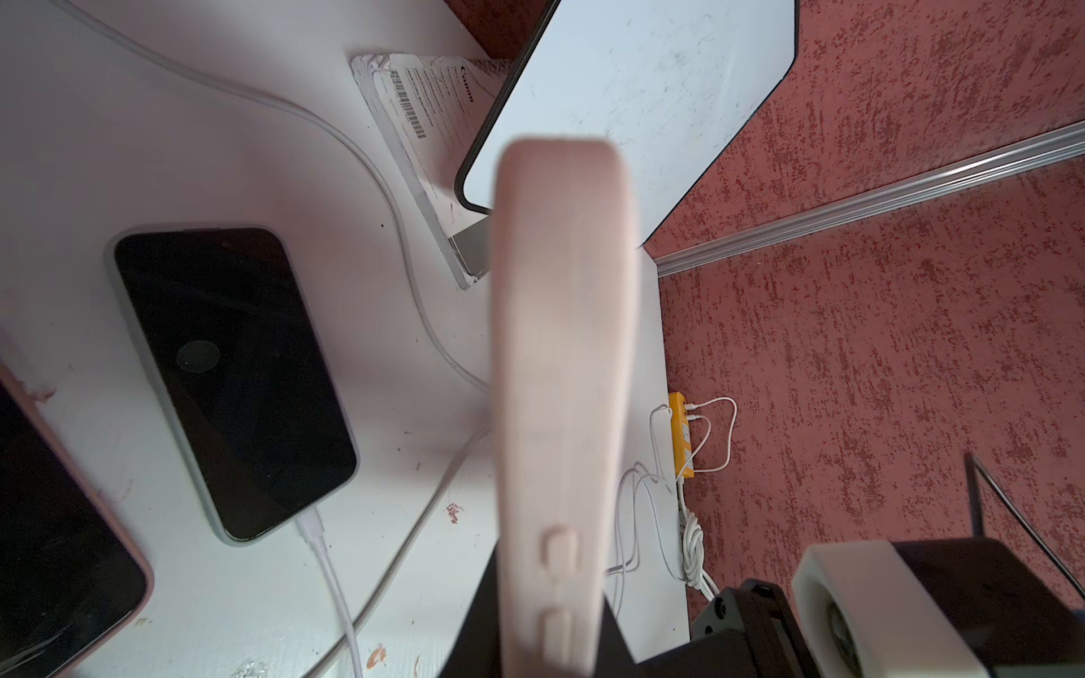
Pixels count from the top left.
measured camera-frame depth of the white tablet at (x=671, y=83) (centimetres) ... 35.2
